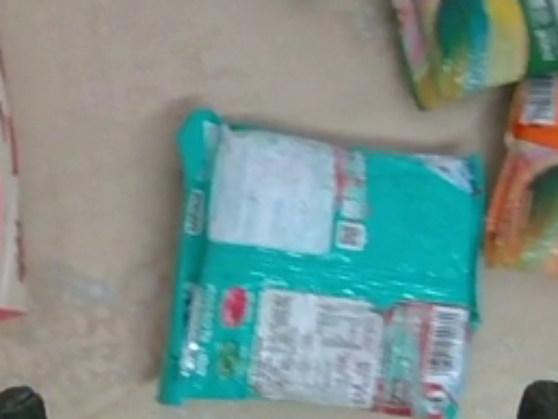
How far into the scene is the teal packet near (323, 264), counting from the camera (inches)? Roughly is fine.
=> 16
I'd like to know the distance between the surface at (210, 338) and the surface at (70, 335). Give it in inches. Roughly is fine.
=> 3
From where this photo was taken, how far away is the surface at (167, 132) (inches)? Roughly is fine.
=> 16
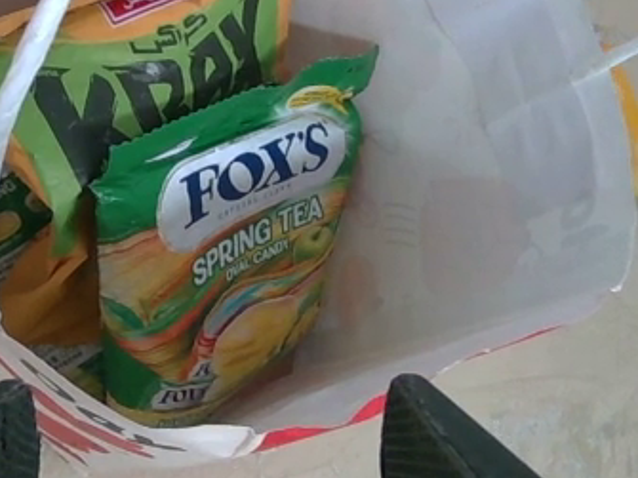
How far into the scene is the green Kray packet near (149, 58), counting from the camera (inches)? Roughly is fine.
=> 9
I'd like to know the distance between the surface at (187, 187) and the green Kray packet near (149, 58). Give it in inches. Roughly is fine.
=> 2
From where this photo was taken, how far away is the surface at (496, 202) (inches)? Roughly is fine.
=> 11
